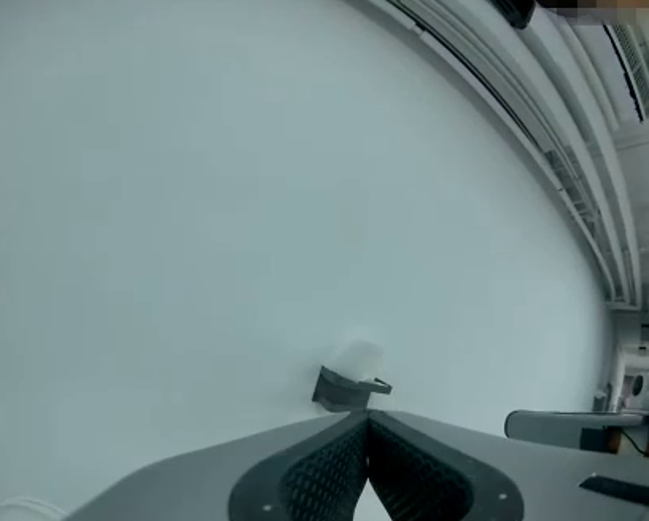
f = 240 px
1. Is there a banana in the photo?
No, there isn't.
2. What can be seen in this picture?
A plain pale surface, a small dark grey object with something whitish beside it, a gripper with dark textured pads, and part of a room at the right.
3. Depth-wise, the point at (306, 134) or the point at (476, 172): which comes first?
the point at (306, 134)
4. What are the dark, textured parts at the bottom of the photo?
They are the pads on the fingers of the gripper.
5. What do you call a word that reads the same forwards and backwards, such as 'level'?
A word like that is called a palindrome.
